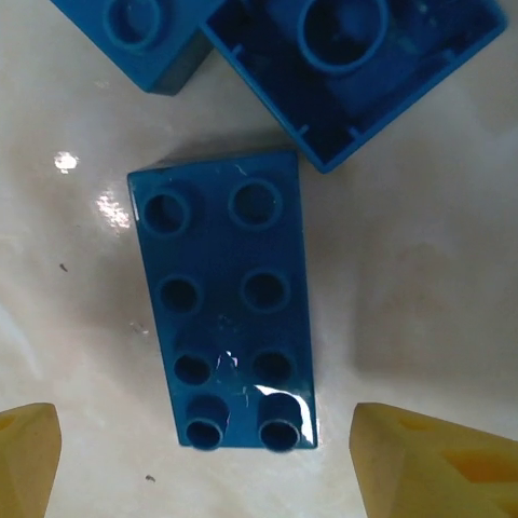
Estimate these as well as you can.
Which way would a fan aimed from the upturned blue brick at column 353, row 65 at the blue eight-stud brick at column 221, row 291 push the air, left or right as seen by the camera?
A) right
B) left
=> B
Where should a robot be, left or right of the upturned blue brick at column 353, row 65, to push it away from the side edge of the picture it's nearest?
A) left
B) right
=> B
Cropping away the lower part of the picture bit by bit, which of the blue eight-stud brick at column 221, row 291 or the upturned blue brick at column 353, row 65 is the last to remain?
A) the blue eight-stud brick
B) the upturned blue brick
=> B
